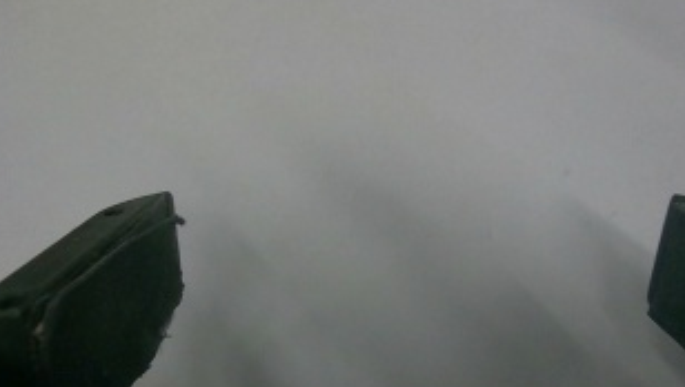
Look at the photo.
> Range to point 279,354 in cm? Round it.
11
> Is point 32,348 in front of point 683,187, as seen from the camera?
Yes
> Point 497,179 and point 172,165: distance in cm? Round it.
9
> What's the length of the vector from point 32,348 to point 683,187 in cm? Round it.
15
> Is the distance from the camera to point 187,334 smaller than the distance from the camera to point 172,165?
Yes
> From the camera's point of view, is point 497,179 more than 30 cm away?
No
